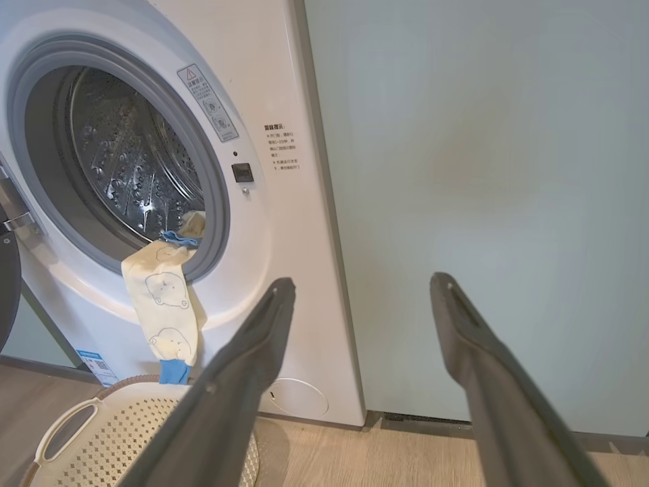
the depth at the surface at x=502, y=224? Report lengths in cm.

31.6 centimetres.

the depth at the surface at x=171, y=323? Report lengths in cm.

56.3 centimetres.

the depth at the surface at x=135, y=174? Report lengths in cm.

54.7 centimetres.

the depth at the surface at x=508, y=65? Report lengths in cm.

25.1 centimetres.

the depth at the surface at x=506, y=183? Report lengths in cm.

29.6 centimetres.

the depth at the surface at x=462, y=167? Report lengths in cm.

30.2 centimetres.

